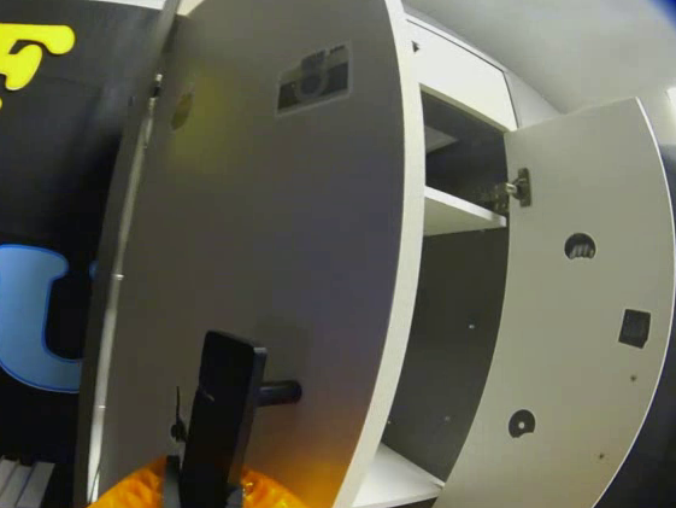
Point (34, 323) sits 43 cm from the camera.
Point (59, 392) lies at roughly 43 cm from the camera.
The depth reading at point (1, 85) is 41 cm.
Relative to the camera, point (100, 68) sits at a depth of 51 cm.
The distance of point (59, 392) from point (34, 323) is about 13 cm.
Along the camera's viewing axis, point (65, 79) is 48 cm out.
